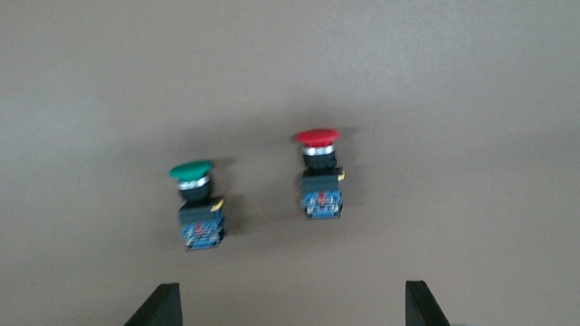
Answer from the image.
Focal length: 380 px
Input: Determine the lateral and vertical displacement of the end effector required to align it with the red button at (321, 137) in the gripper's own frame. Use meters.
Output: right by 0.015 meters; up by 0.049 meters
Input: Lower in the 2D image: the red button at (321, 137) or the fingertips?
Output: the fingertips
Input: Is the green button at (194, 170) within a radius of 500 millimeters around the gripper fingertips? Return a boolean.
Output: true
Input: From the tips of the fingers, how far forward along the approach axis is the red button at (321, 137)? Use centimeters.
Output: 18.6 centimeters
